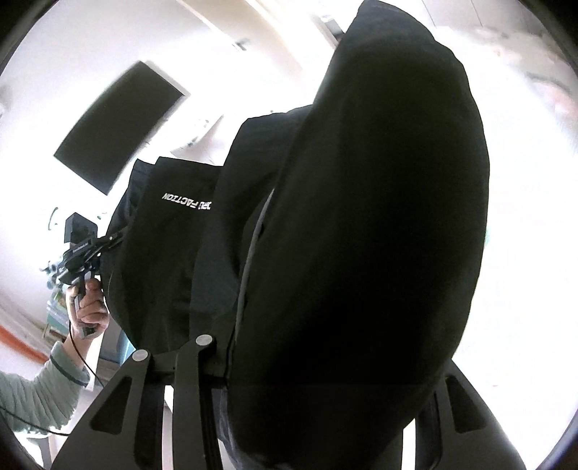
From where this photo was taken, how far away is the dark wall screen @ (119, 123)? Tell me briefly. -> The estimated depth of the dark wall screen @ (119, 123) from the camera is 1067 millimeters.
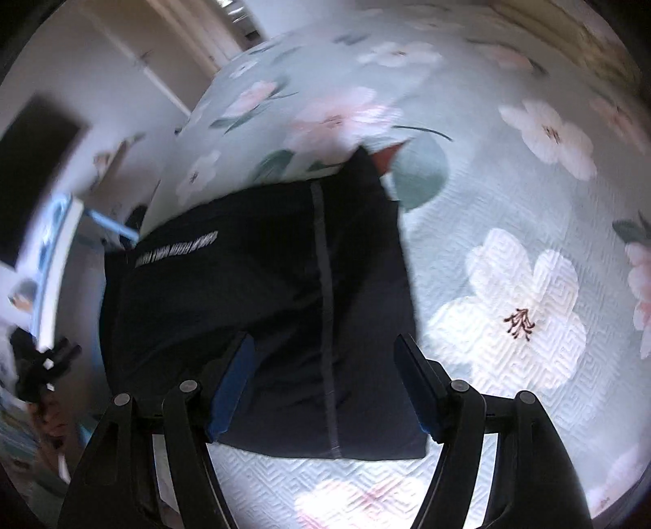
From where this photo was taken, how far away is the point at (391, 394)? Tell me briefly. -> The estimated depth of the point at (391, 394) from the camera is 186 millimeters.
